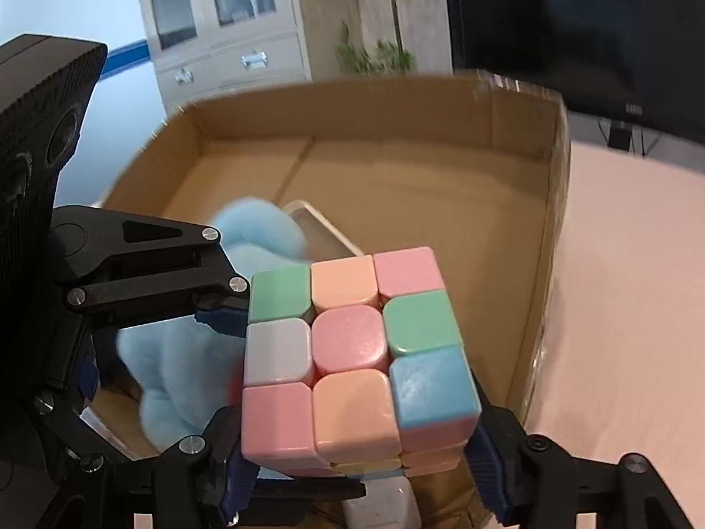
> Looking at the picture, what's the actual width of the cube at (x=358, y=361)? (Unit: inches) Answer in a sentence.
From the image, the width of the cube at (x=358, y=361) is estimated at 0.7 inches.
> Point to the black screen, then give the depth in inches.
(x=600, y=8), 23.3 inches
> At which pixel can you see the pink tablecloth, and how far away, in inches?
(x=658, y=332), 10.3 inches
